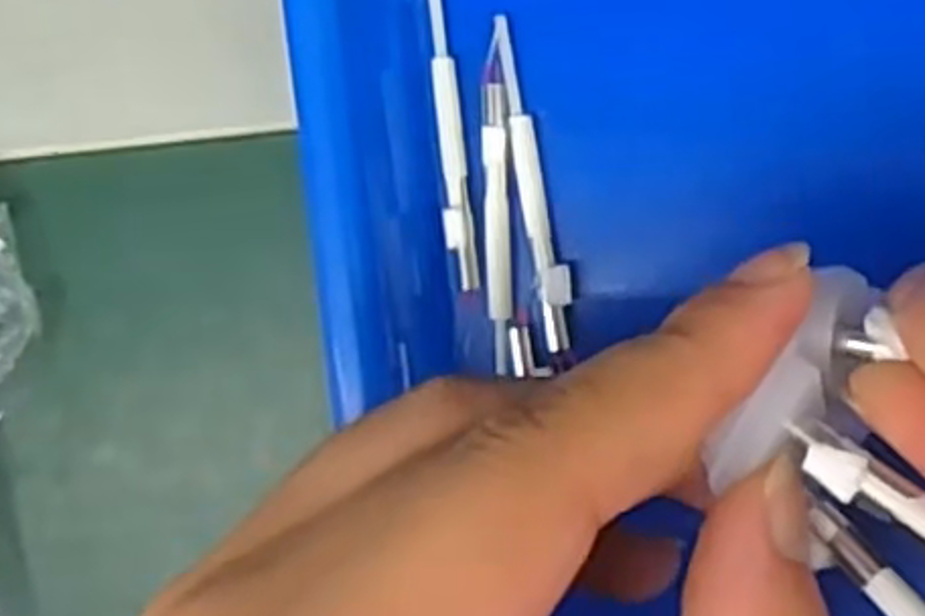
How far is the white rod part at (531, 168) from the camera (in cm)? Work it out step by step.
Opposite edges: (506, 20), (564, 361)
Real span: about 6.9 cm
Apparent span = sqrt((564 - 506)^2 + (361 - 20)^2) = 346 px
Focal length: about 1250 px
Depth = focal length * real span / apparent span = 1250 * 6.9 / 346 = 24.9 cm
